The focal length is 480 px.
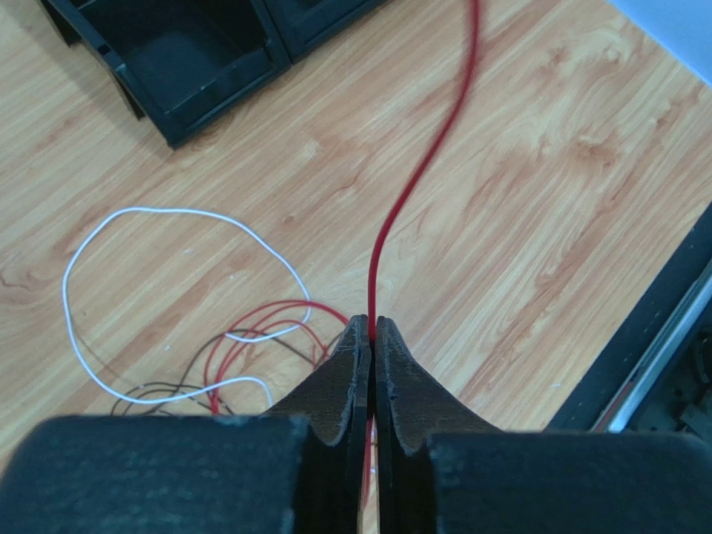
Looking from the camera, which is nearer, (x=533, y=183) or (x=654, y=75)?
(x=533, y=183)

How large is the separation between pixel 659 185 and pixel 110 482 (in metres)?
0.515

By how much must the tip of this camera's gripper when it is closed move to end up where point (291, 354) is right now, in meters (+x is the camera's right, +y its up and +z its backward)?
(-0.053, -0.045, -0.214)

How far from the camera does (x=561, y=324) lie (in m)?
0.392

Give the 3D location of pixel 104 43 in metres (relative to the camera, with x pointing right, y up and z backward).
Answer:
(-0.168, 0.149, -0.327)

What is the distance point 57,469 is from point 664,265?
485 millimetres

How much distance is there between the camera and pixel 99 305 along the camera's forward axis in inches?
14.12

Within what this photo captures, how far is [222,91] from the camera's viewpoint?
37.5 cm

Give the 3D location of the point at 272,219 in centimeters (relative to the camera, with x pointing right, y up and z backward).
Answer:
(-6.7, 3.8, -39.1)

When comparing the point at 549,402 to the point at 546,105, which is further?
the point at 546,105

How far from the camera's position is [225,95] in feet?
1.237

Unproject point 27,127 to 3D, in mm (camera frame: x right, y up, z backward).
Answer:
(-260, 111, -390)

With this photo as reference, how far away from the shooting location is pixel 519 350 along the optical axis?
1.254 ft

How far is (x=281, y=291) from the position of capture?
1.231 feet

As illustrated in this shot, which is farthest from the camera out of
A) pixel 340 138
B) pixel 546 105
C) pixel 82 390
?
pixel 546 105

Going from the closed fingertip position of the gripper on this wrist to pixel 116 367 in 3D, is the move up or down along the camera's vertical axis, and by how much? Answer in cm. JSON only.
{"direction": "down", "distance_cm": 5.2}

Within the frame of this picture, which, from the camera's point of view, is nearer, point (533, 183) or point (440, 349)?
point (440, 349)

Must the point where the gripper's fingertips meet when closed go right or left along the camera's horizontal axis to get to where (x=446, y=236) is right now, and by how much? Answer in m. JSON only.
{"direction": "right", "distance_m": 0.071}

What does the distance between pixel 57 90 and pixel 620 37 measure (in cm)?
53.0

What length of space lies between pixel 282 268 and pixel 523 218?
21.1 cm

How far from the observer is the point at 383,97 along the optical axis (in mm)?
433

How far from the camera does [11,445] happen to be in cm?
32.8

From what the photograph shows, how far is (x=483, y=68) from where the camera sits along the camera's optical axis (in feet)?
1.487

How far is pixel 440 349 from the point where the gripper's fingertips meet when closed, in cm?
23.9

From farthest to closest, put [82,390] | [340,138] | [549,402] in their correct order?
[340,138] → [549,402] → [82,390]

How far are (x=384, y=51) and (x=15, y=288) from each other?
360mm

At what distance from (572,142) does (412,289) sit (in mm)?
214
